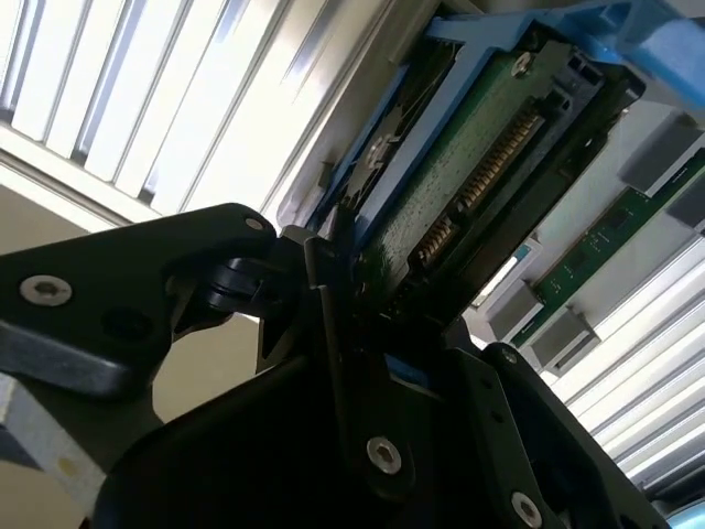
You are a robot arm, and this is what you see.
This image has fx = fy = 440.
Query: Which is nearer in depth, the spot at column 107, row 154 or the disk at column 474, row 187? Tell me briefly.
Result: Going with the disk at column 474, row 187.
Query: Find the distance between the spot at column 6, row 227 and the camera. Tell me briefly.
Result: Roughly 10.5 inches.
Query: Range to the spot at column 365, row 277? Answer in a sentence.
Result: The camera is 4.6 inches from the spot at column 365, row 277.
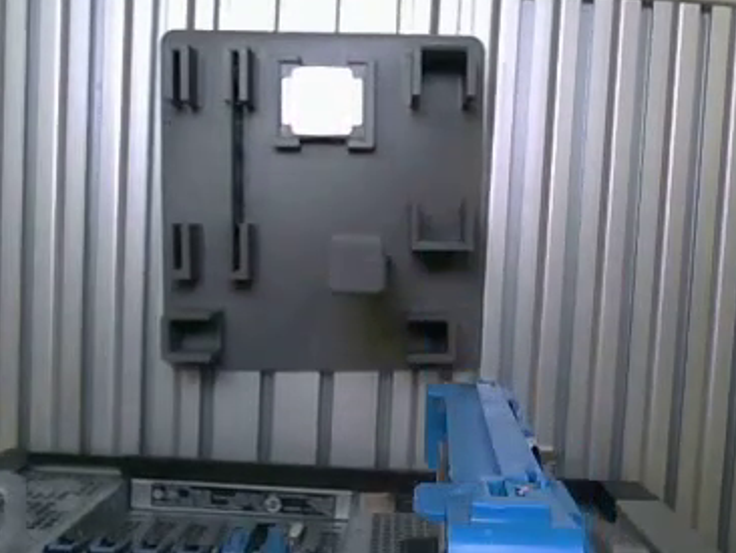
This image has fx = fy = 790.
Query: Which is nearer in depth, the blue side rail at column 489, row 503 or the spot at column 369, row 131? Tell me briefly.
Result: Going with the blue side rail at column 489, row 503.
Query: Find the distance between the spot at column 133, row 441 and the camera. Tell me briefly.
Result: Roughly 21.0 inches.
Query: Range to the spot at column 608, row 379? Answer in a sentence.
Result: The camera is 20.6 inches from the spot at column 608, row 379.
